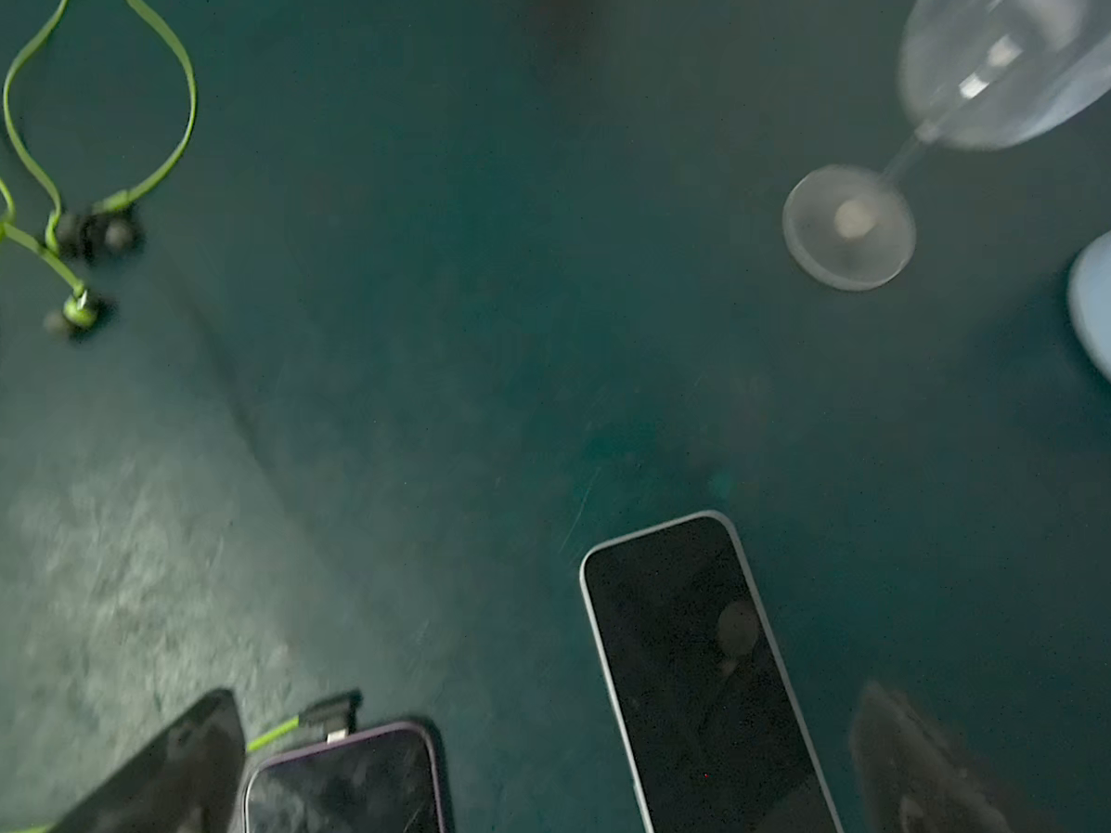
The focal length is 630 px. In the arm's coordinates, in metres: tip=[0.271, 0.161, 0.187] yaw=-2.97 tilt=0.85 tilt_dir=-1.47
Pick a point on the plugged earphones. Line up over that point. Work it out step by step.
Plugged earphones: pixel (332, 711)
Where the gripper would land: (503, 675)
Error right in the picture: about -0.068 m
Error up in the picture: about -0.014 m
Picture right, in the arm's axes = (cos(yaw), sin(yaw)) = (cos(-2.97), sin(-2.97)) = (-0.985, -0.171)
Picture up, in the arm's axes = (-sin(yaw), cos(yaw)) = (0.171, -0.985)
Move = error right * picture right + error up * picture up = -0.068 * (-0.985, -0.171) + (-0.014) * (0.171, -0.985) = (0.065, 0.025) m
Goal = tip + move = (0.271, 0.161) + (0.065, 0.025) = (0.336, 0.186) m
Length of the move = sqrt(0.065^2 + 0.025^2) = 0.070 m
Lined up already (within 0.02 m)? 0.070 >= 0.02, so no
